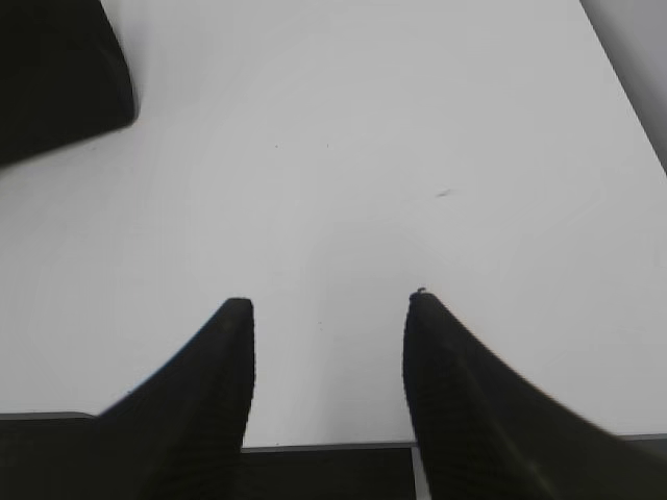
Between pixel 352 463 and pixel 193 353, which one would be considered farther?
pixel 352 463

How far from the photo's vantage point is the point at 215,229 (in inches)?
14.66

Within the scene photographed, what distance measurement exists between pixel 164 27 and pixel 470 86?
29.8 cm

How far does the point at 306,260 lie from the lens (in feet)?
1.169

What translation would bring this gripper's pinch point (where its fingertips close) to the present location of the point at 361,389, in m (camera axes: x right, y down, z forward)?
(0.016, 0.069, 0.187)

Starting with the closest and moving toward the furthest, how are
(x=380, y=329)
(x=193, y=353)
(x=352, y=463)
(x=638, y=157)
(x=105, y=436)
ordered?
1. (x=105, y=436)
2. (x=193, y=353)
3. (x=352, y=463)
4. (x=380, y=329)
5. (x=638, y=157)

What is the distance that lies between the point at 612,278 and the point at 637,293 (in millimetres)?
17

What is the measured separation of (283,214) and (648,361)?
255 millimetres

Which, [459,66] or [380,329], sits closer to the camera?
[380,329]

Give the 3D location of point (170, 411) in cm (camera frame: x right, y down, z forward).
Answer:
(-2.4, 2.6, 7.3)

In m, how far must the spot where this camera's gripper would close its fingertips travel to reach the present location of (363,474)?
0.197

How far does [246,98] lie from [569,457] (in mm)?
422

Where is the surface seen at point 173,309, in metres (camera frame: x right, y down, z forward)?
(-0.107, 0.052, 0.338)

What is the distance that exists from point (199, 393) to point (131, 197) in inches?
13.48

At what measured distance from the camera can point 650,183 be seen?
386mm

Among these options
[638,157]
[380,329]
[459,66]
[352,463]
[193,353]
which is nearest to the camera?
[193,353]

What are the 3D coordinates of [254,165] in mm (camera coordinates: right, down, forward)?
(-64, -52, 404)

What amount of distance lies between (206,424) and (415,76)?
42.3cm

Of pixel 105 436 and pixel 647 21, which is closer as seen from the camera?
pixel 105 436

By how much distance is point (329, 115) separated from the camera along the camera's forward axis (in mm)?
432

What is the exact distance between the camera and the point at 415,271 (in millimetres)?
350

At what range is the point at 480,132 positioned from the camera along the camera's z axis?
1.370 ft

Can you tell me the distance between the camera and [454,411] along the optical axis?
0.084 m

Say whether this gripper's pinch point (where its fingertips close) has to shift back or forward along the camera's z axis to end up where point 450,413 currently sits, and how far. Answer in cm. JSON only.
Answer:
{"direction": "back", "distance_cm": 3.5}

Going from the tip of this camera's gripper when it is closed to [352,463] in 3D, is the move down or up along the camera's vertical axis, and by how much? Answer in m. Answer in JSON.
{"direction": "down", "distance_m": 0.104}

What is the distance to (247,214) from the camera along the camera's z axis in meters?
0.379

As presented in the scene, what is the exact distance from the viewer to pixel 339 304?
1.108 feet
